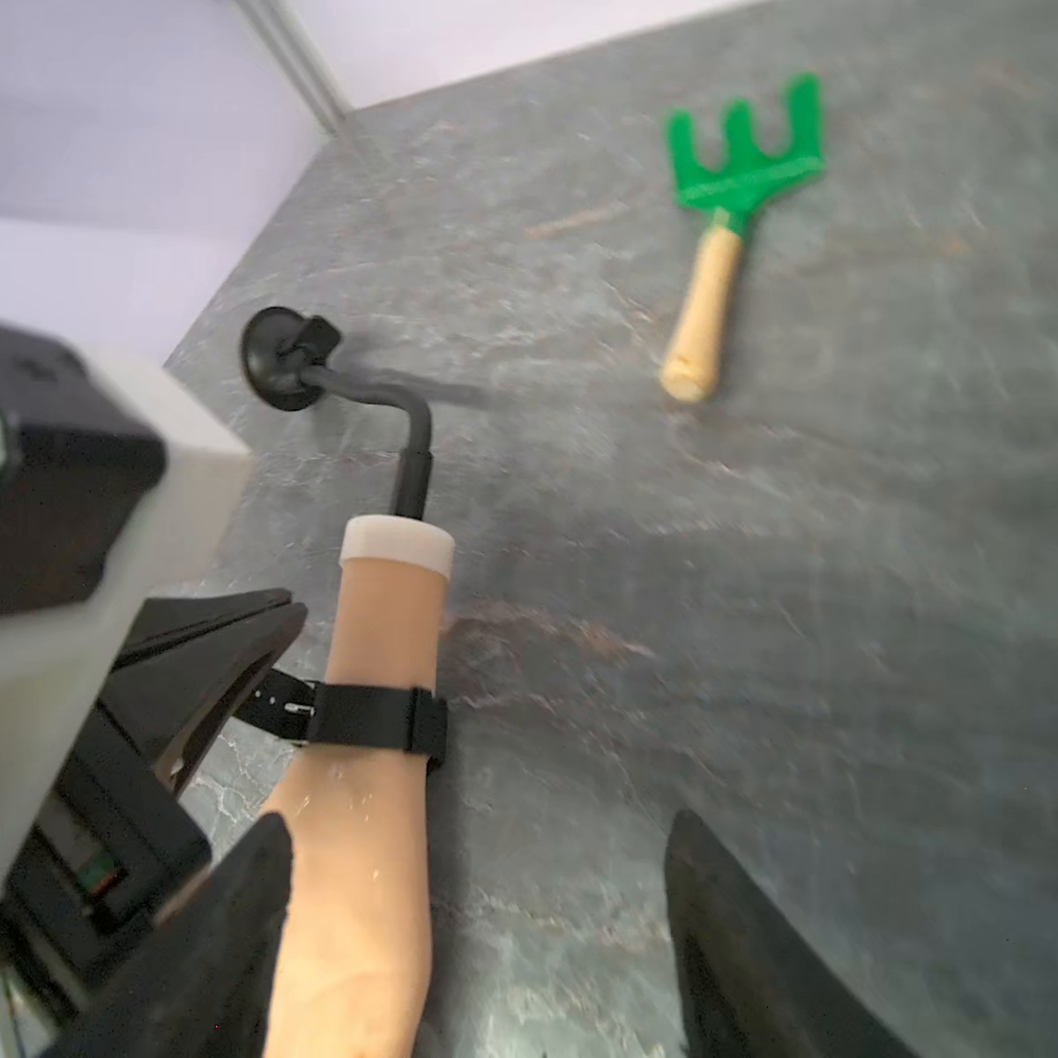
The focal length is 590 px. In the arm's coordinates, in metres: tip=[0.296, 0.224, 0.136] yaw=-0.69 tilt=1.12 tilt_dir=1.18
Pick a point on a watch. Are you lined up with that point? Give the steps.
Watch: at (370, 718)
Where the gripper would land if lowered vertically: (684, 890)
Gap right in the picture ≈ -0.091 m
Gap up in the picture ≈ 0.051 m
Picture right, in the arm's axes = (cos(yaw), sin(yaw)) = (cos(-0.69), sin(-0.69)) = (0.771, -0.637)
Picture up, in the arm's axes = (-sin(yaw), cos(yaw)) = (0.637, 0.771)
Move = gap right × picture right + gap up × picture up = -0.091 × (0.771, -0.637) + 0.051 × (0.637, 0.771) = (-0.038, 0.097) m
New position = tip + move = (0.296, 0.224) + (-0.038, 0.097) = (0.258, 0.321) m
Length of the move = √((-0.038)² + 0.097²) = 0.104 m
Lined up (within 0.02 m)? 0.104 ≥ 0.02, so no
